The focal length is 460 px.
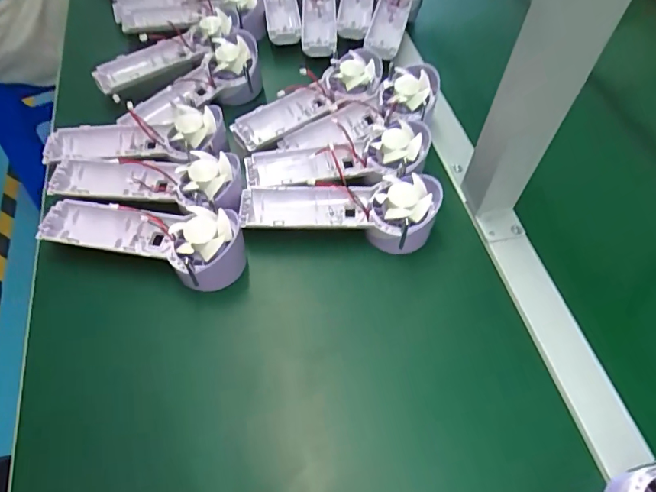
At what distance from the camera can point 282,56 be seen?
560 mm

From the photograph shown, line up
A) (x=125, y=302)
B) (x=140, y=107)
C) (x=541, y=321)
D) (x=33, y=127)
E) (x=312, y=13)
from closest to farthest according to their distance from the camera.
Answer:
(x=125, y=302)
(x=541, y=321)
(x=140, y=107)
(x=312, y=13)
(x=33, y=127)

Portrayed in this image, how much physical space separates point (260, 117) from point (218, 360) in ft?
0.80

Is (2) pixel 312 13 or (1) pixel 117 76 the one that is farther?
(2) pixel 312 13

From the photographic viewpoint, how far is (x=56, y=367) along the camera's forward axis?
381mm

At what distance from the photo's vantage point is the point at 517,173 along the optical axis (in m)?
0.41

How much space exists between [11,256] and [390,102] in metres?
1.20

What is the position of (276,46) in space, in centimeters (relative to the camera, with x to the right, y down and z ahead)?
(-6.1, -24.0, 55.7)

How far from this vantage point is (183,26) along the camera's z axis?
54.9 cm

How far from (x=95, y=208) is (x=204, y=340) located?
14.8 centimetres

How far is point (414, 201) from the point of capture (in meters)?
0.39

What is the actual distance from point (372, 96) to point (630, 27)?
2.232ft

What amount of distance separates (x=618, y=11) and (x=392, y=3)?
0.38 m

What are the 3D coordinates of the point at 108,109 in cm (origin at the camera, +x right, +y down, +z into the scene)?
(-27.7, -17.2, 58.5)

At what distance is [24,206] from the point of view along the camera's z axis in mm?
1259

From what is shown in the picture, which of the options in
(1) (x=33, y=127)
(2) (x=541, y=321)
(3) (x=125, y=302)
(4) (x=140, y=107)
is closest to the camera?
(3) (x=125, y=302)

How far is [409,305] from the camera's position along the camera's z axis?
1.387 feet

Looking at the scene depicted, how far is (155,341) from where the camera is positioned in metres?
0.40

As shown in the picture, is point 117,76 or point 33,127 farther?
point 33,127

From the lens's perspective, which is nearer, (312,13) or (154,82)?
(154,82)

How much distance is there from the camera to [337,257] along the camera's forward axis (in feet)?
1.34

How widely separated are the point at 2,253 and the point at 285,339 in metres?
1.16

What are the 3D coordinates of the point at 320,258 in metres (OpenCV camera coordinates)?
(-0.007, 0.011, 0.406)
